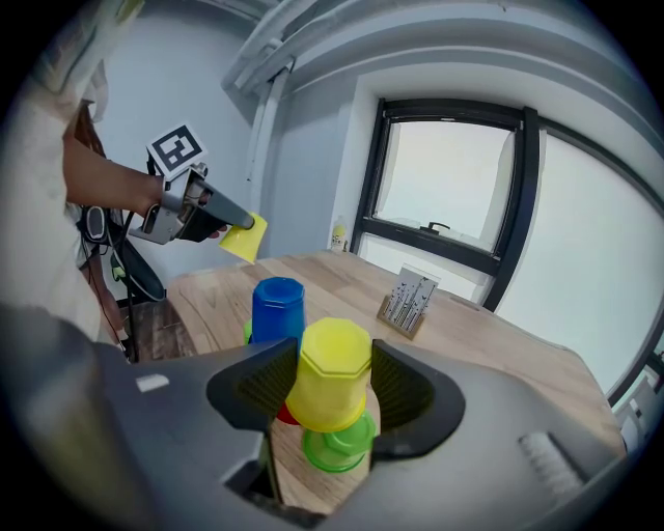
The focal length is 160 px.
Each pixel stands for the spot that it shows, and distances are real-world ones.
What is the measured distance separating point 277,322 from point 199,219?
21.7 cm

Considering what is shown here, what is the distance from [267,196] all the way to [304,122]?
711 millimetres

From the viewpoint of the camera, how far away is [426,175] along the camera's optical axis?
31.32 inches

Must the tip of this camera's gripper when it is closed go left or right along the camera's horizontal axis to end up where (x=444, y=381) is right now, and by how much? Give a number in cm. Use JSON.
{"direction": "right", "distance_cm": 4.8}

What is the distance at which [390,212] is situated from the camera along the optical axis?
3.282 feet

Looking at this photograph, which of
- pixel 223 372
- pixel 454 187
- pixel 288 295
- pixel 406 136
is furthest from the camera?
pixel 406 136

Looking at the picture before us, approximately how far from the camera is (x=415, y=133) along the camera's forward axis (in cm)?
75.8

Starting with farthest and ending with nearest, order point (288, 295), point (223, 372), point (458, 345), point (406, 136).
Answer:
1. point (406, 136)
2. point (458, 345)
3. point (288, 295)
4. point (223, 372)

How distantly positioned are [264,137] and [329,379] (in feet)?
4.556

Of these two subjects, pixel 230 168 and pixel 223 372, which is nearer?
pixel 223 372

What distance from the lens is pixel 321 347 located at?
0.090 metres

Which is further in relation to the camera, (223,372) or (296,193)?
(296,193)

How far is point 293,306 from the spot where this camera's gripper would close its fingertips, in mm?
37

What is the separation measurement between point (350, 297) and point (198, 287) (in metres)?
0.411

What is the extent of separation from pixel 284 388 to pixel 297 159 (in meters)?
1.262

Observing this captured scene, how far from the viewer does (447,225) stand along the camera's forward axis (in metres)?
0.783

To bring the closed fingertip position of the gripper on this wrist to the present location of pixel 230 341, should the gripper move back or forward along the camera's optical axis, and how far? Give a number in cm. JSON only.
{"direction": "forward", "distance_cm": 11.7}

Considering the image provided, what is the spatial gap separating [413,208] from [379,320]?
0.824 meters

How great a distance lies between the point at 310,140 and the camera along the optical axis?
0.890 meters

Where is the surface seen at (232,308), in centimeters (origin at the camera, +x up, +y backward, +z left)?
(-10.1, -29.9, 22.1)

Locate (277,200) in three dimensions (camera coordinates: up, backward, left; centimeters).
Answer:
(52.3, -122.9, 48.1)

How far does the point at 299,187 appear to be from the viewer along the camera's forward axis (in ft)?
3.353

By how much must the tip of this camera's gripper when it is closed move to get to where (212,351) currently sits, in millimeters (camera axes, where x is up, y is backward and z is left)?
(-90, -88, 190)

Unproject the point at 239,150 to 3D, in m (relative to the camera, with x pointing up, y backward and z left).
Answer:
(1.028, -1.127, 0.878)

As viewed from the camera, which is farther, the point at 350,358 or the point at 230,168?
the point at 230,168

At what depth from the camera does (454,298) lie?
1.720 feet

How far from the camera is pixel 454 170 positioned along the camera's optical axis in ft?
2.243
